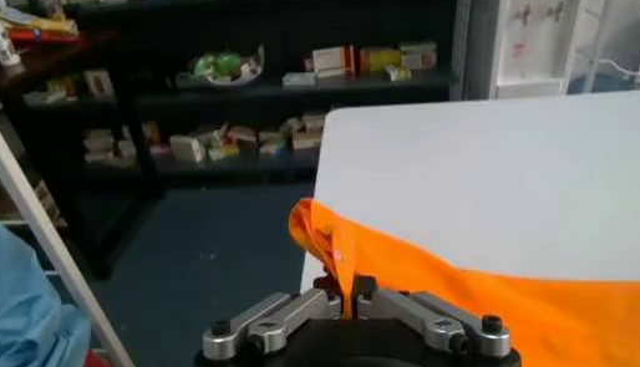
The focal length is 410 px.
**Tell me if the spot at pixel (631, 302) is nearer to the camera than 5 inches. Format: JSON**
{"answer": false}

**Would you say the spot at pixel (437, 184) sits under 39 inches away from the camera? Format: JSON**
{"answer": true}

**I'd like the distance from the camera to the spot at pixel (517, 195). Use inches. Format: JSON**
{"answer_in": 16.1}

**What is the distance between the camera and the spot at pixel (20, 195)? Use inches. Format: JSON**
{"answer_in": 26.4}

